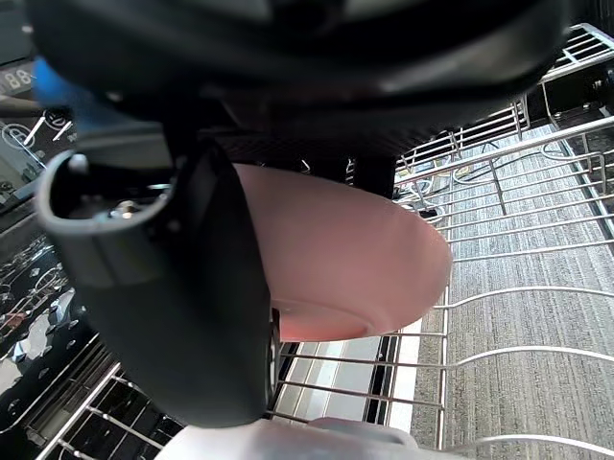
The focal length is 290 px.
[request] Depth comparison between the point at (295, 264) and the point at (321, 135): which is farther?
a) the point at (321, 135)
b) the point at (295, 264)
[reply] b
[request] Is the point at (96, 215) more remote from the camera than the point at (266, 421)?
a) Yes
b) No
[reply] b
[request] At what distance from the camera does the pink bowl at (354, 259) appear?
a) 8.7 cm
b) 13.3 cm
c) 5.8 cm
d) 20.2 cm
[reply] a
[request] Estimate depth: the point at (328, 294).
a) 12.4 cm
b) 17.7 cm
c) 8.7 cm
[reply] c
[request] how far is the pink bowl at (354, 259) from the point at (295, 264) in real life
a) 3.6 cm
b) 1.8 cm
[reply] b
